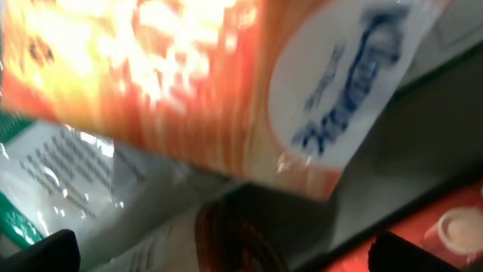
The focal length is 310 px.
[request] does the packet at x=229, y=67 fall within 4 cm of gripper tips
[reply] No.
